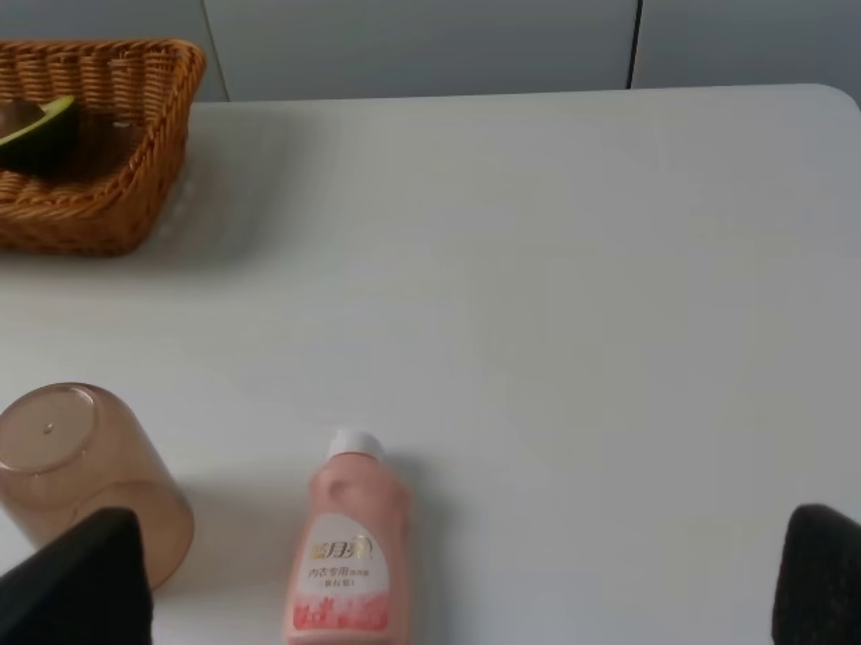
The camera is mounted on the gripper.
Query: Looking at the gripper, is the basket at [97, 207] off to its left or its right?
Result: The answer is left.
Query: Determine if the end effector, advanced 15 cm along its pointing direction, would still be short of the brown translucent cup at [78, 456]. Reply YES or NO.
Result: YES
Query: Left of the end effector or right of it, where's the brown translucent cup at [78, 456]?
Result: My answer: left.
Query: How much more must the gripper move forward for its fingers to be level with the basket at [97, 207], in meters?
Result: Approximately 0.39 m.
